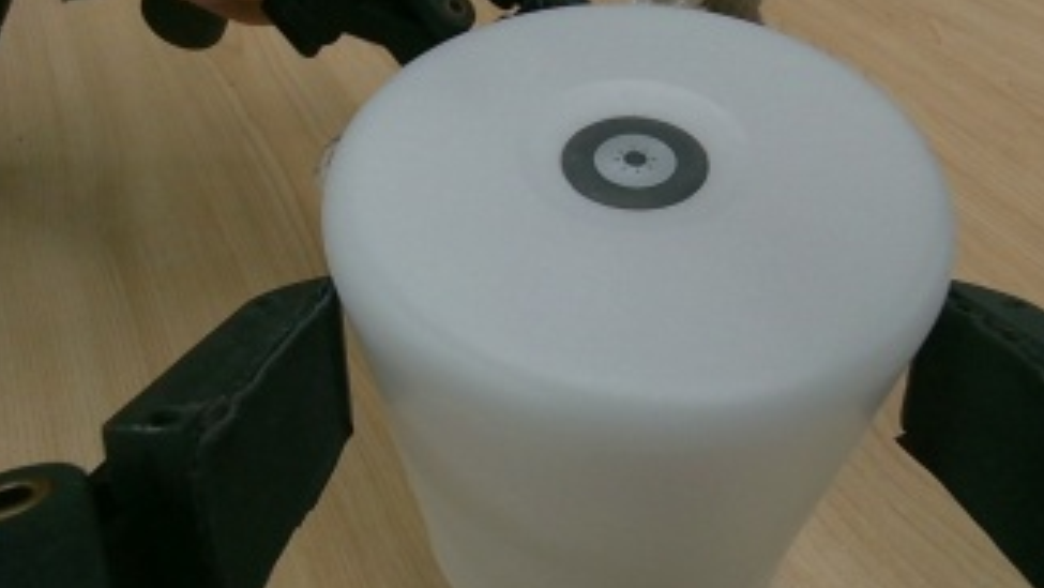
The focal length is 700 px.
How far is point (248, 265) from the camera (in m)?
0.24
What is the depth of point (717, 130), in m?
0.09
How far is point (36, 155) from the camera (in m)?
0.28
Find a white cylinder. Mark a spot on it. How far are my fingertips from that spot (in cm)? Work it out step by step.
Where the fingertips would meet: pixel (622, 306), depth: about 11.2 cm
White cylinder: pixel (637, 210), depth: about 7.9 cm
Forward = object depth - fingertip depth = 7.9 - 11.2 = -3.3 cm
Right of the fingertips: about -0.1 cm
Down from the fingertips: about -1.3 cm
Distance = sqrt(forward^2 + right^2 + down^2) = sqrt((-3.3)^2 + (-0.1)^2 + (-1.3)^2) = 3.5 cm
